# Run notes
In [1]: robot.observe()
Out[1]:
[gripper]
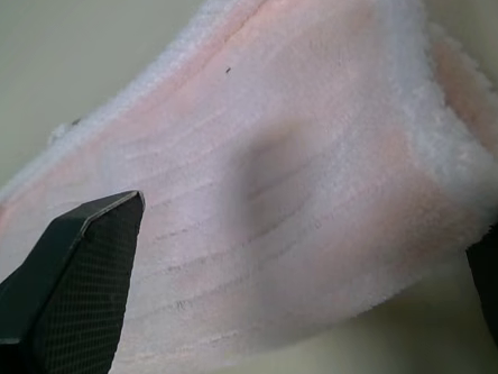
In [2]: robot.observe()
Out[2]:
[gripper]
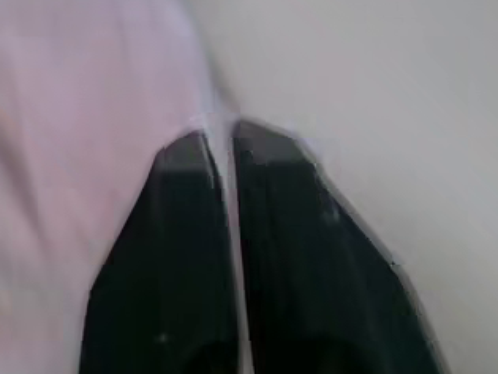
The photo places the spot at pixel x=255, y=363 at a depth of 0.072 meters.
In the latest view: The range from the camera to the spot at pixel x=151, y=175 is 0.078 meters.
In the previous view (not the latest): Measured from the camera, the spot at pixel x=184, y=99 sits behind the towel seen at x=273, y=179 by 0.039 meters.
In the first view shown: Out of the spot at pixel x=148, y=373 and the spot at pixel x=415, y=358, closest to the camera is the spot at pixel x=415, y=358.
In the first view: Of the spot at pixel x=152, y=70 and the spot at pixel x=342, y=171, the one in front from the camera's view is the spot at pixel x=342, y=171.
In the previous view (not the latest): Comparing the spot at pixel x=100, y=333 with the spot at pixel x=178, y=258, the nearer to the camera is the spot at pixel x=100, y=333.
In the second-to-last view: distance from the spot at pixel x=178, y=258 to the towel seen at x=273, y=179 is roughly 0.043 meters
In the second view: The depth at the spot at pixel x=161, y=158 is 0.082 meters.
